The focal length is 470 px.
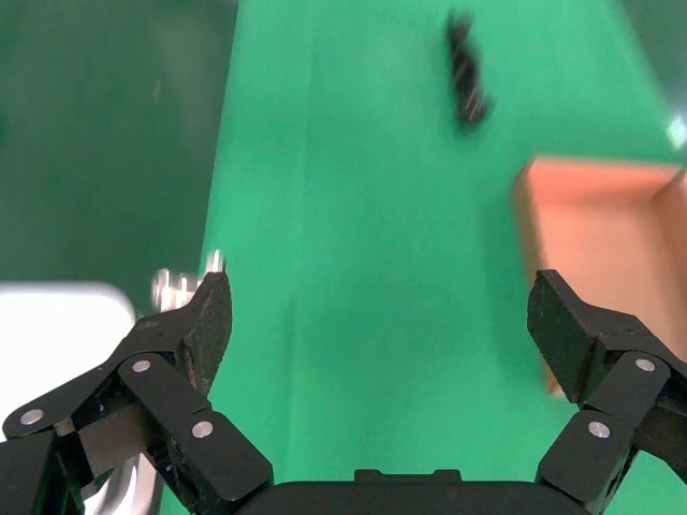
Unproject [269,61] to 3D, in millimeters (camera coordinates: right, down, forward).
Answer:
(-97, -259, 623)

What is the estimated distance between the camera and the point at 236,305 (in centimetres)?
45.0

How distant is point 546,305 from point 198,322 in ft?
0.318

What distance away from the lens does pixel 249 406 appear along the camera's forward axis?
40.6cm

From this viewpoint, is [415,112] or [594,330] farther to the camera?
[415,112]

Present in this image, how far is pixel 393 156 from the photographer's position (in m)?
0.556

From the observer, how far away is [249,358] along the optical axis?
1.397 feet

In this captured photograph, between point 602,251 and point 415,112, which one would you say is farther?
point 415,112

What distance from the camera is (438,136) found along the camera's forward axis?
0.577 meters

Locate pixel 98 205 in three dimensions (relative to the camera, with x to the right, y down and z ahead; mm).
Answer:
(-258, -55, 495)

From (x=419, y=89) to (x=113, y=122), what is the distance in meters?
0.380

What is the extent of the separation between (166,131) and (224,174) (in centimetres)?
9.6

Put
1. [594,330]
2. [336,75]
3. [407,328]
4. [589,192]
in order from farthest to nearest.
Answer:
[336,75], [589,192], [407,328], [594,330]

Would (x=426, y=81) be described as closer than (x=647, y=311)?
No

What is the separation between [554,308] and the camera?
0.130 m

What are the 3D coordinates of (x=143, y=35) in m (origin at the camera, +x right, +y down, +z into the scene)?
(-0.268, -0.297, 0.632)

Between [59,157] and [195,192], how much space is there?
0.531ft

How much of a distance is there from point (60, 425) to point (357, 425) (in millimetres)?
344

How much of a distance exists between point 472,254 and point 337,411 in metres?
0.215

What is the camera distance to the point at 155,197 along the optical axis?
505mm

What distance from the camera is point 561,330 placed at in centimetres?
12.5

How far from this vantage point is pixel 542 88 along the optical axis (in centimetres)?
63.2

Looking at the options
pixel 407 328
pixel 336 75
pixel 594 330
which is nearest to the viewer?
pixel 594 330
